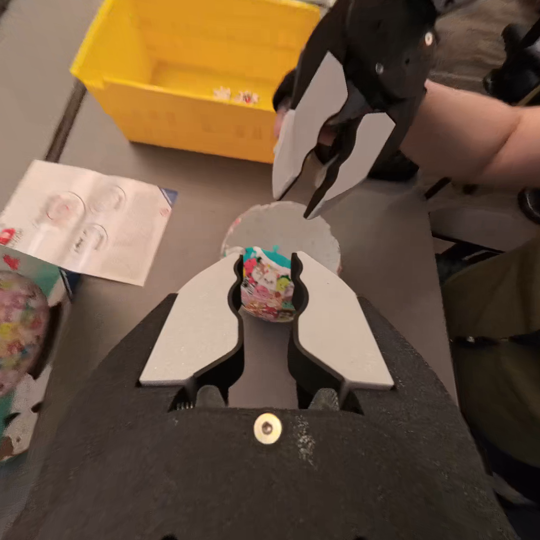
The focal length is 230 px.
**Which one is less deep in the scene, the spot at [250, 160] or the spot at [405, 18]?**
The spot at [405, 18]

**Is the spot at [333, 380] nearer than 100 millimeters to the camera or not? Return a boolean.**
True

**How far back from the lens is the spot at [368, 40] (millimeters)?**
144 millimeters

